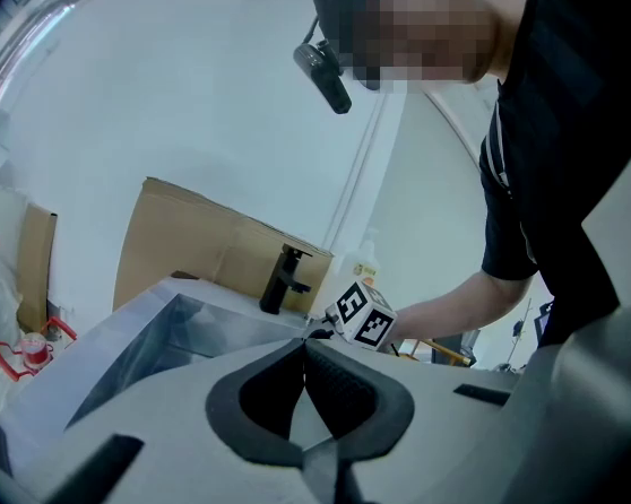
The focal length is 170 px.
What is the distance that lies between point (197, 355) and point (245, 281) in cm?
22.6

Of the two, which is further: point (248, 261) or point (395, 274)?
point (395, 274)

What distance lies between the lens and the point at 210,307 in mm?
300

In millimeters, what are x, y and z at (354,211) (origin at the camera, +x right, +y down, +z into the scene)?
(135, -138, 575)

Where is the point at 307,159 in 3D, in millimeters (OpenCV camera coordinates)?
(-24, -297, 511)

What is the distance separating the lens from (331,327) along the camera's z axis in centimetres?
27.5

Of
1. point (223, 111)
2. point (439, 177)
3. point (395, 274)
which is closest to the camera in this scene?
point (223, 111)

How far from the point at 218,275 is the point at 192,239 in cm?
12.1

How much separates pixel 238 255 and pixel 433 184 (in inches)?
59.42

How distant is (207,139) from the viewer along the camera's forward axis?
15.21 inches

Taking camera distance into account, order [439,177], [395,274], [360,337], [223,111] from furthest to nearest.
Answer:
[439,177], [395,274], [223,111], [360,337]

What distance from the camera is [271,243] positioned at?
471 mm

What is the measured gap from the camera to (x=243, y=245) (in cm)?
44.1

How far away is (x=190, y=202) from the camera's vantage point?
0.376 m

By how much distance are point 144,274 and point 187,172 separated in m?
0.310

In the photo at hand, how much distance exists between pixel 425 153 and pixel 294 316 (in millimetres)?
1527

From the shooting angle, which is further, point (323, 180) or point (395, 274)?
point (395, 274)

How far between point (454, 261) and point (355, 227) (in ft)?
4.969

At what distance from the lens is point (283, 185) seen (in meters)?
0.493

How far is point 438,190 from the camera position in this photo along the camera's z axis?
1.230 metres

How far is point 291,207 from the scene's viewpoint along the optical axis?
0.510 m

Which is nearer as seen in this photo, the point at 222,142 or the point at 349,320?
the point at 349,320

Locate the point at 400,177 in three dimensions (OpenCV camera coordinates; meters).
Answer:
(0.582, -0.501, 1.053)
